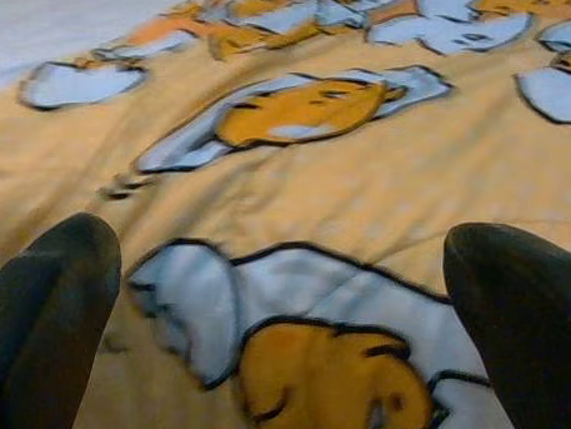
1. What's the camera-distance offset of the spot at pixel x=442, y=13 beyond the spot at pixel x=300, y=211, in mm? Roughly is fine. Say it as you would aloud.
two hundred sixty-six millimetres
2. Estimate the camera's range to the spot at pixel x=489, y=249. Answer in mm. Roughly is fine. Say it as you would aloud.
ninety-three millimetres
3. What's the distance from my viewpoint to the spot at pixel x=36, y=195, in mm? Roughly is fine. Say it as you would aloud.
four hundred seventeen millimetres
4. Let me know the depth of the spot at pixel x=546, y=164. Answer in mm. Roughly is fine. Say it as you would aloud.
three hundred sixty millimetres
5. Give me the depth of the spot at pixel x=484, y=323. Answer in mm. Roughly is fine. Say it as you would aloud.
ninety-four millimetres
